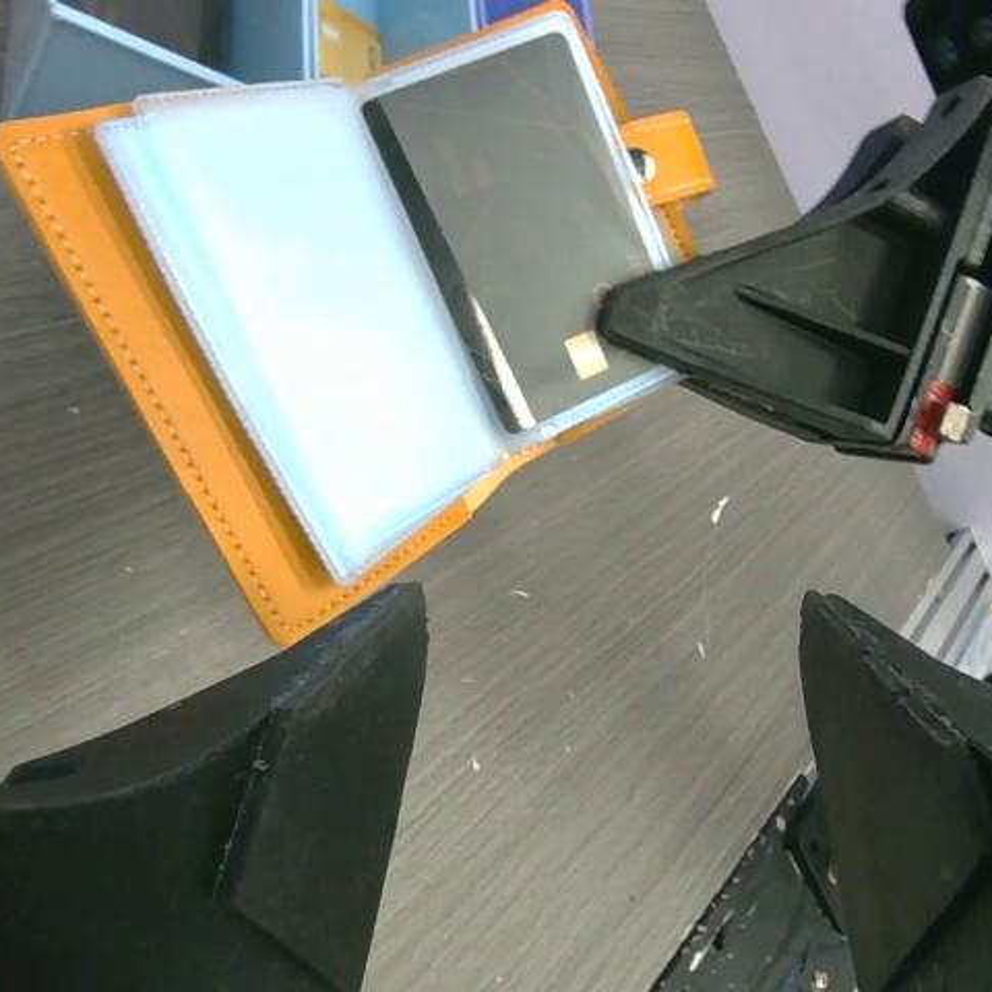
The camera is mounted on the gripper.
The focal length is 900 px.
Depth-wise, along the approach, the orange cover located at 44,145 lies in front of the fingers by 6 cm.
Horizontally, the orange cover located at 44,145 is offset from the gripper to the left.
